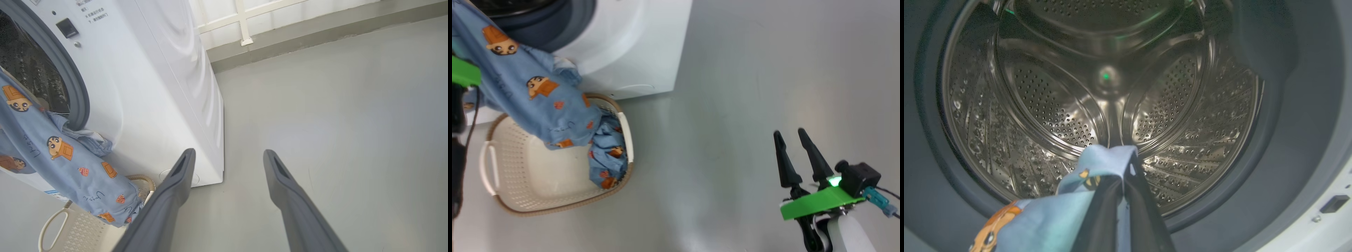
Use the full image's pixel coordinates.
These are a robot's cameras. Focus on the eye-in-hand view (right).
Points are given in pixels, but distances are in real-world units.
How far is pixel (1280, 241) from pixel (1231, 239)? Round it.
Answer:
4 cm
Quick one: depth of pixel (1231, 239)? Round it.
Answer:
17 cm
I need to know if pixel (1280, 241) is closer than 27 cm to the camera.
Answer:
yes
